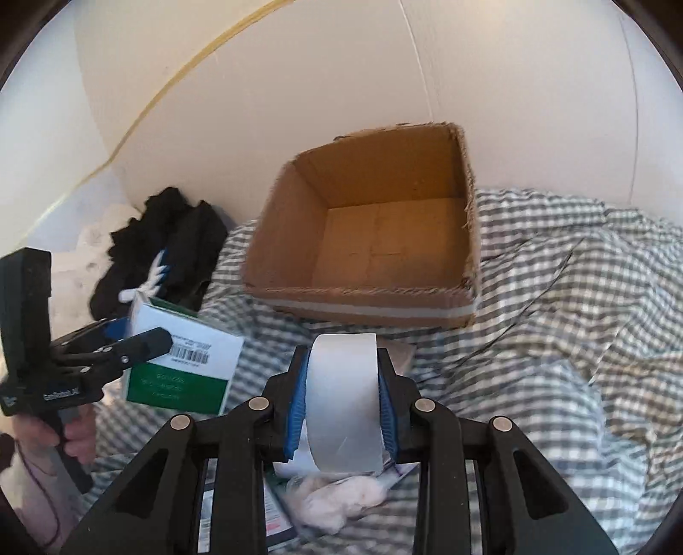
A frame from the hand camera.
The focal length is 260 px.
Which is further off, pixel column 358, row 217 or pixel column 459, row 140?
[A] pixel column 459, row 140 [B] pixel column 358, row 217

[B] pixel column 358, row 217

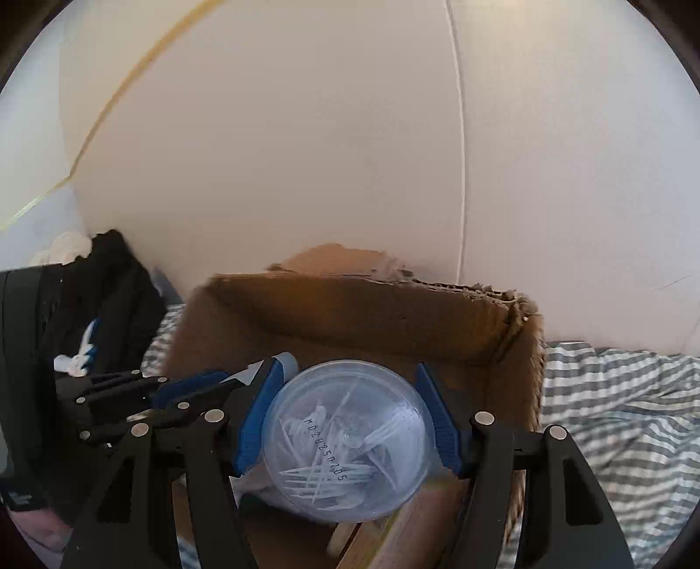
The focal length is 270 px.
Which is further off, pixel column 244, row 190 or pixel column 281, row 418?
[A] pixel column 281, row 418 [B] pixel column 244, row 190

[B] pixel column 244, row 190

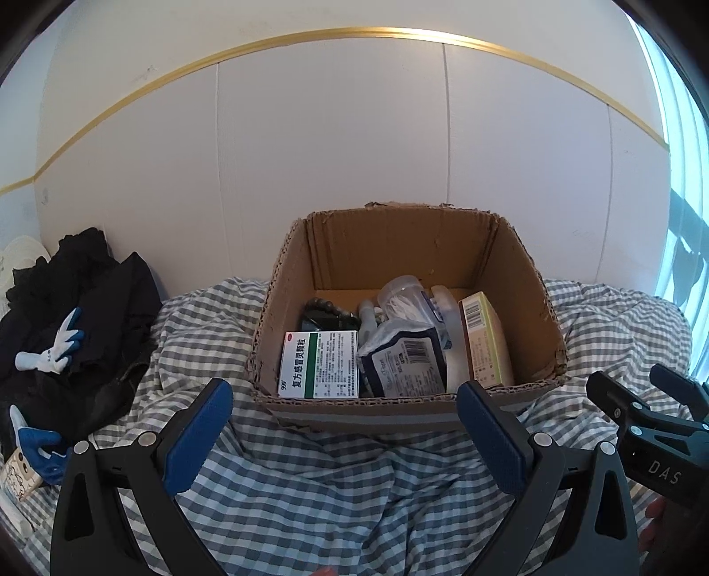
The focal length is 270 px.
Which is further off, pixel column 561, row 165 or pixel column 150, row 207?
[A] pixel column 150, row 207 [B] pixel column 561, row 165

[A] pixel column 150, row 207

